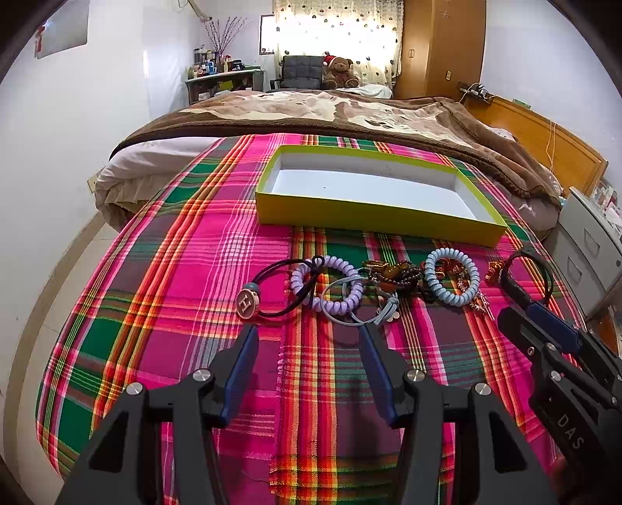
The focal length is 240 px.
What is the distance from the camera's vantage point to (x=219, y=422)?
0.200ft

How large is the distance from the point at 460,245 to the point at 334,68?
2567mm

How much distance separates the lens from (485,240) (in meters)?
0.216

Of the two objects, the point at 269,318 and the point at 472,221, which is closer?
the point at 269,318

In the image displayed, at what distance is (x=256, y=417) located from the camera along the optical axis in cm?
11.1

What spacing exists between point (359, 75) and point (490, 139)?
1.829 meters

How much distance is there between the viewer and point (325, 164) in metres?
0.316

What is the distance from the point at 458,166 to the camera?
15.39 inches

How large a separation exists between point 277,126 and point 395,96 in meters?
2.284

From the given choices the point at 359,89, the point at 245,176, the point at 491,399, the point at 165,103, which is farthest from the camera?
the point at 359,89

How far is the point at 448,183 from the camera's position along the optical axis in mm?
311

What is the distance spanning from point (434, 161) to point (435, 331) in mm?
386

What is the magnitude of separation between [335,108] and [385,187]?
1.006 metres

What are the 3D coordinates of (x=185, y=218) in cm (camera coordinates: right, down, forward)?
(-13.2, -5.3, 23.1)

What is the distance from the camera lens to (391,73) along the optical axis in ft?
5.919

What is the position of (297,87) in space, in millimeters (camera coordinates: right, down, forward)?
(-97, -1794, 1896)

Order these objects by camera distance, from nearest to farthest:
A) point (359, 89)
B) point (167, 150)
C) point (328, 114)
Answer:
point (167, 150)
point (328, 114)
point (359, 89)

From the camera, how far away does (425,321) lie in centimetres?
15.8

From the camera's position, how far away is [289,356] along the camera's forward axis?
13.9cm

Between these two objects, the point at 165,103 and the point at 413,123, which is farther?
the point at 165,103

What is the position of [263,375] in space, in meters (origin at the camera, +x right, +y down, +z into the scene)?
(-0.026, 0.063, 0.130)

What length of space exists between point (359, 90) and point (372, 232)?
2395mm

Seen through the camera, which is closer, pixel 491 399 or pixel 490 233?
pixel 491 399
